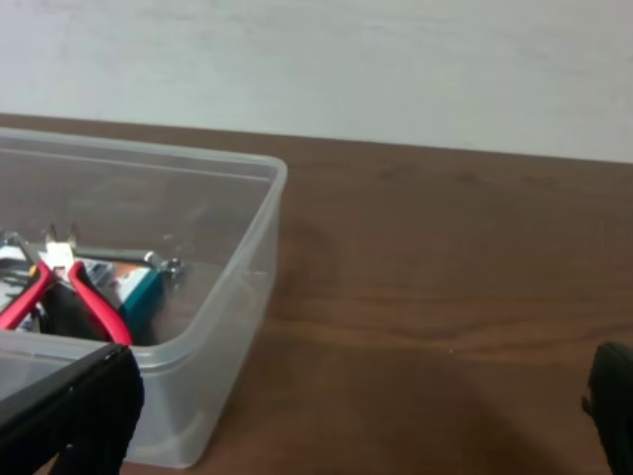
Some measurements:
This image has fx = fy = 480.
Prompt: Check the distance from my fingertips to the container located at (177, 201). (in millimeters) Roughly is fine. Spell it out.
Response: two hundred ninety-three millimetres

